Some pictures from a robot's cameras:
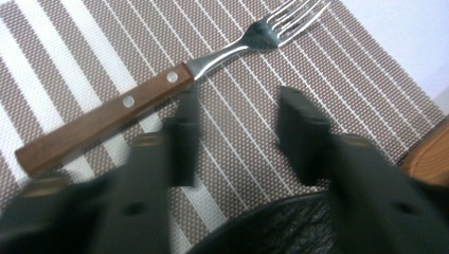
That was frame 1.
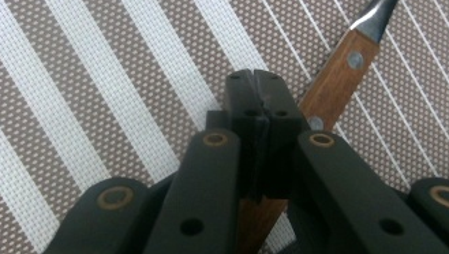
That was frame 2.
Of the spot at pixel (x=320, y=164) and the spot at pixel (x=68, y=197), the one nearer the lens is the spot at pixel (x=320, y=164).
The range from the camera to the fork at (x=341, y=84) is 104 millimetres.
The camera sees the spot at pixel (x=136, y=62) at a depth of 107 millimetres.
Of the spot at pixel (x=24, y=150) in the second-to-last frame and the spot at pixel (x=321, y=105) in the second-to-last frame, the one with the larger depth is the spot at pixel (x=321, y=105) in the second-to-last frame.
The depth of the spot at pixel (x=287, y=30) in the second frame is 112 millimetres.
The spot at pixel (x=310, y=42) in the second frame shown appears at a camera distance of 113 millimetres.
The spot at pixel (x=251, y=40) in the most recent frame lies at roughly 111 millimetres from the camera.
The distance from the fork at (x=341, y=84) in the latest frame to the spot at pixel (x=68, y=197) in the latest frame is 103 millimetres.
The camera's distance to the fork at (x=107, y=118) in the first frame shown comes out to 121 millimetres.
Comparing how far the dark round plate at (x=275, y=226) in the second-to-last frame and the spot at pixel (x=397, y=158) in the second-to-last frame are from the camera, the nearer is the dark round plate at (x=275, y=226) in the second-to-last frame.
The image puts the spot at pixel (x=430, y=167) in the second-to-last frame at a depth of 134 millimetres.
